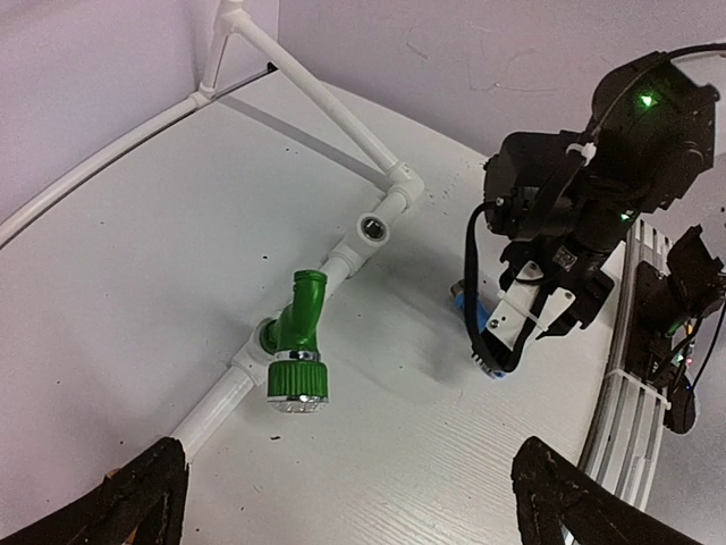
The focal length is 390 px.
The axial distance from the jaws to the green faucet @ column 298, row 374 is eleven centimetres.
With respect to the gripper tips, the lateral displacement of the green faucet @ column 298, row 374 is three centimetres to the left.
